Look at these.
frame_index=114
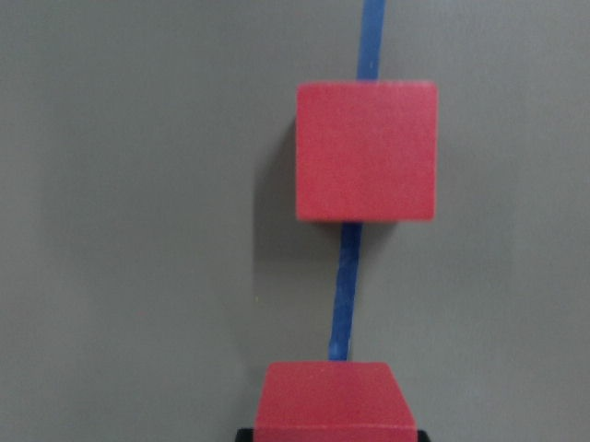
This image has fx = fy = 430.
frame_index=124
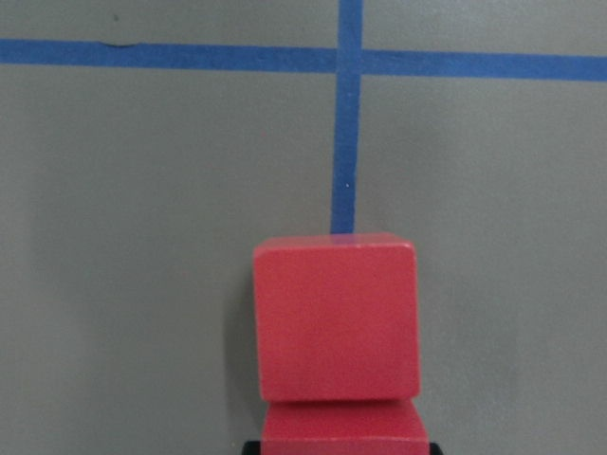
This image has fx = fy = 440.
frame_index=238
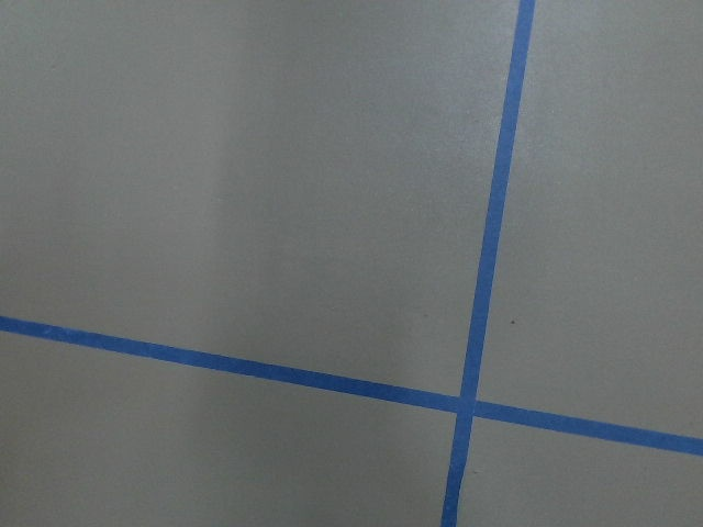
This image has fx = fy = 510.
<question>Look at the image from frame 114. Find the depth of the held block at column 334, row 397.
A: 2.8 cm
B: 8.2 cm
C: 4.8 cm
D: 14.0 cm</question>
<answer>D</answer>
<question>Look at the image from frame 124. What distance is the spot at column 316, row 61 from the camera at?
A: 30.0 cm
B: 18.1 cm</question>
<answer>B</answer>
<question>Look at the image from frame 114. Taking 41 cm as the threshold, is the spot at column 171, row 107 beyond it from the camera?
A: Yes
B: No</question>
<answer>B</answer>
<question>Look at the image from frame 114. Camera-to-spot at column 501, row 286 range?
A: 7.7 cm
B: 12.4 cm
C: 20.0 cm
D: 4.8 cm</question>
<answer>C</answer>
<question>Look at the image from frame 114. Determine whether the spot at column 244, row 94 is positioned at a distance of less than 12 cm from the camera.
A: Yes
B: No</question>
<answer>B</answer>
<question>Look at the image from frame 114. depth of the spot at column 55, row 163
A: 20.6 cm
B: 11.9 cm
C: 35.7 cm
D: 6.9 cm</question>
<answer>A</answer>
